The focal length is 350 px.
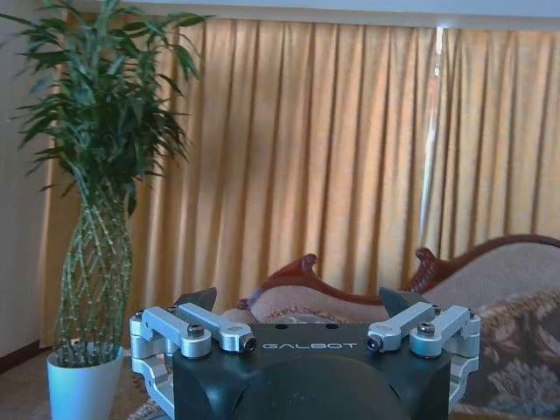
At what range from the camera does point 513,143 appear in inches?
86.51

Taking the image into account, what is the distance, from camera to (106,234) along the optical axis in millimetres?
1599

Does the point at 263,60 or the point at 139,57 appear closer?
the point at 139,57

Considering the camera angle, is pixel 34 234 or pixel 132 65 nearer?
pixel 132 65

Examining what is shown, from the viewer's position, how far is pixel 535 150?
86.03 inches

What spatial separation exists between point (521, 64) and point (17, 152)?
3.20 meters

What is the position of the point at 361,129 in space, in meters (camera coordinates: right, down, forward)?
(0.524, -0.550, 2.233)

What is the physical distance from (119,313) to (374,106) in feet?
6.29

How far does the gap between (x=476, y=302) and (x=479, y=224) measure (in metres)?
0.84

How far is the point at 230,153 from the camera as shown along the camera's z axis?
2.29m

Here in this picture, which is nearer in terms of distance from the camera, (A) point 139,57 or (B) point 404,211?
(A) point 139,57

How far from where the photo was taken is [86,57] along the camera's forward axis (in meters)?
1.52

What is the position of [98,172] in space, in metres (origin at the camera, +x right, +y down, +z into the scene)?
(-0.850, -0.195, 1.594)

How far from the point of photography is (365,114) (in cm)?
223.1

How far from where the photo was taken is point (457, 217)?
2.22m

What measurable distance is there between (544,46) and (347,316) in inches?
84.79

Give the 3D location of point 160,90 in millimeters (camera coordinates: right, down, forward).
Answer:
(-757, -780, 2152)

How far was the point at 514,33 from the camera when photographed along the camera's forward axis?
2.20m

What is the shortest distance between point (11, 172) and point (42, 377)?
1.24 meters

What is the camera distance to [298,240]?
7.435 feet

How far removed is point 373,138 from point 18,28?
7.319 ft
